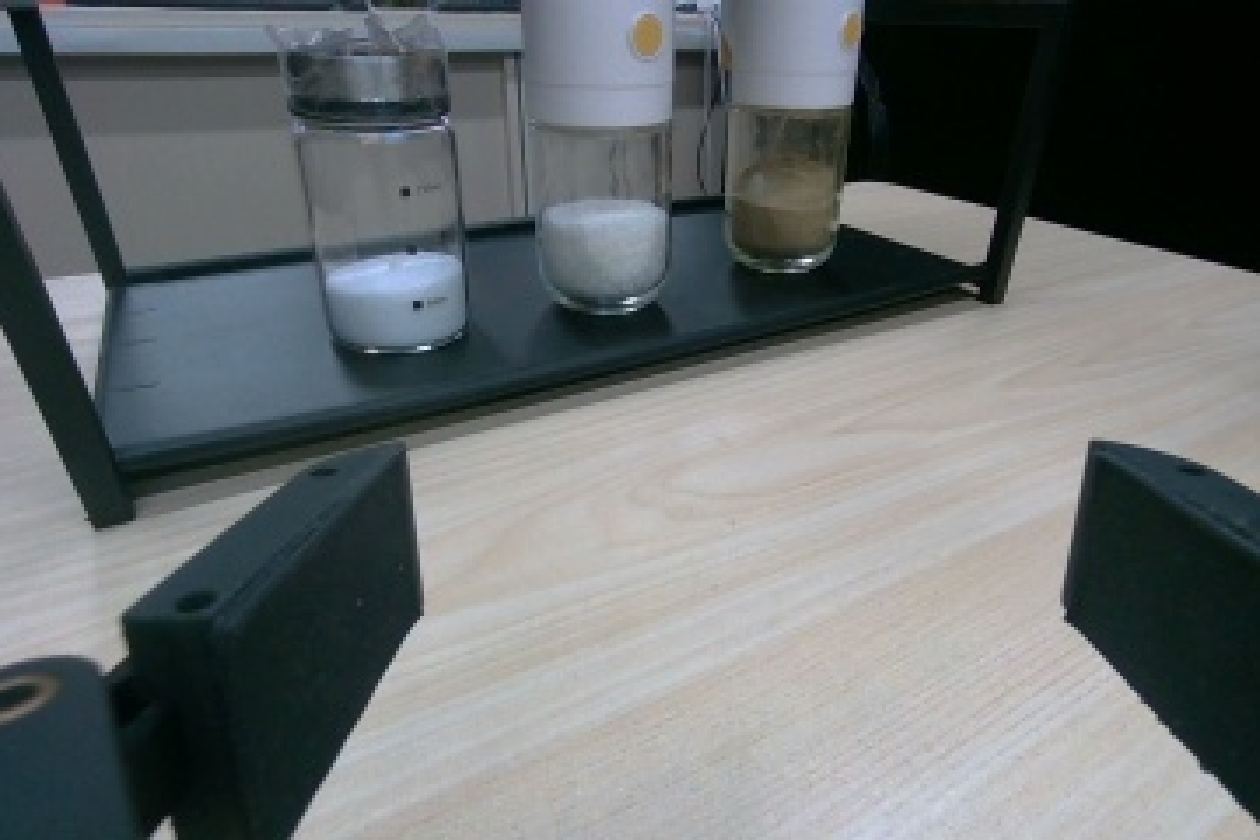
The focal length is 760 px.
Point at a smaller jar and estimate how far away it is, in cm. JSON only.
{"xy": [365, 92], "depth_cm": 25.1}
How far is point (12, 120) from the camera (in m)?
1.19
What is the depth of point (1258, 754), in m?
0.07
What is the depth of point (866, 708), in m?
0.16
